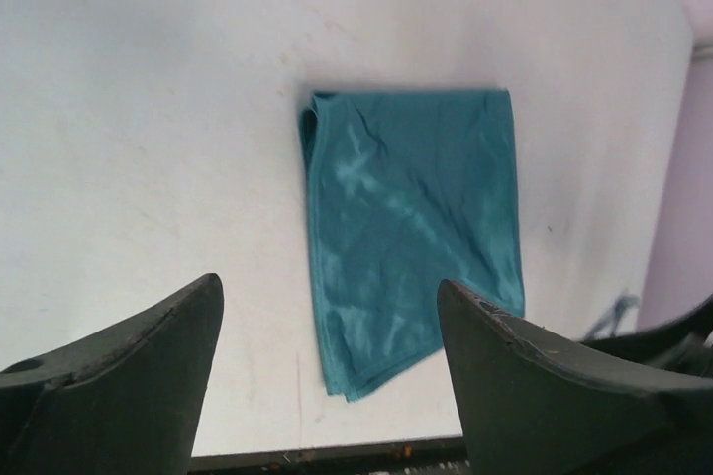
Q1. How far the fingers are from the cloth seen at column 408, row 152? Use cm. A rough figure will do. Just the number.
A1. 23

